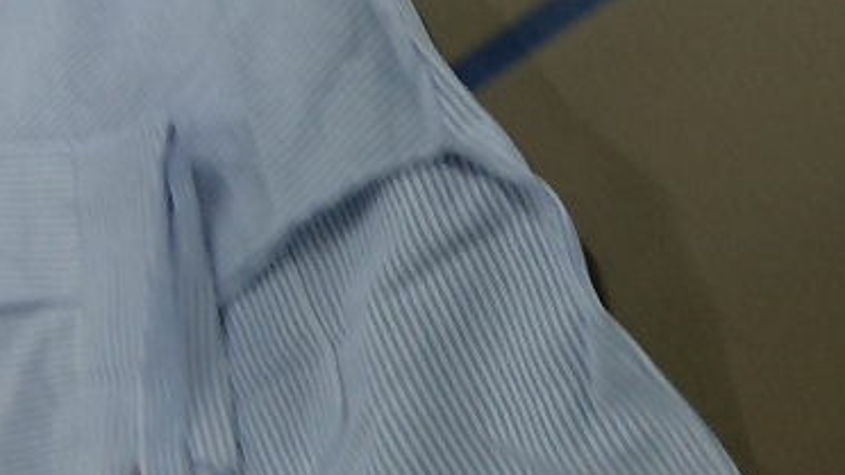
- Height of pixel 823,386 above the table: 0 mm
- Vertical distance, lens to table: 249 mm
